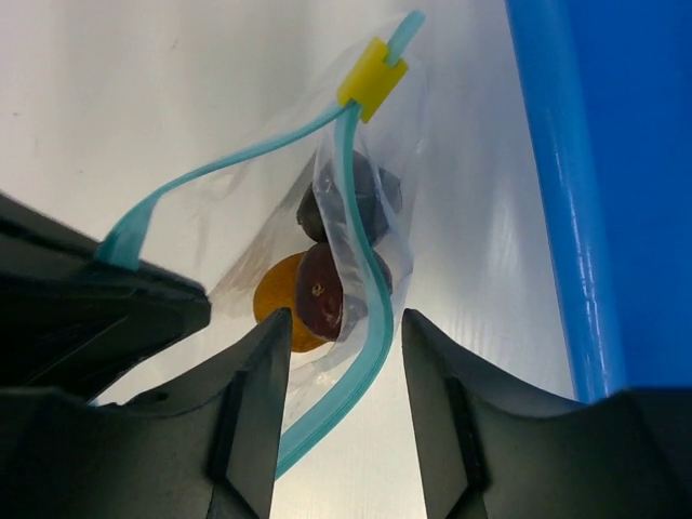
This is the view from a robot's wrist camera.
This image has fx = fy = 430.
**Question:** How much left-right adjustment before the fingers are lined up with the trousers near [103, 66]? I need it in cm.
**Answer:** No trousers in view

